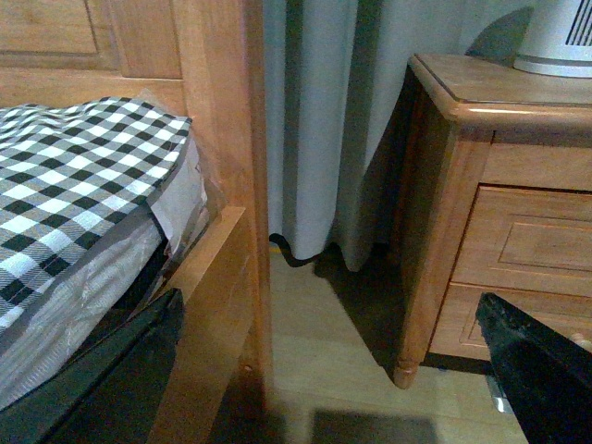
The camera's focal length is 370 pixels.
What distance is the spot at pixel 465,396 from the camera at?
630 mm
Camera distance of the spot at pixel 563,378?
72 mm
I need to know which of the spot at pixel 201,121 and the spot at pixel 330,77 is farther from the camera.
the spot at pixel 330,77
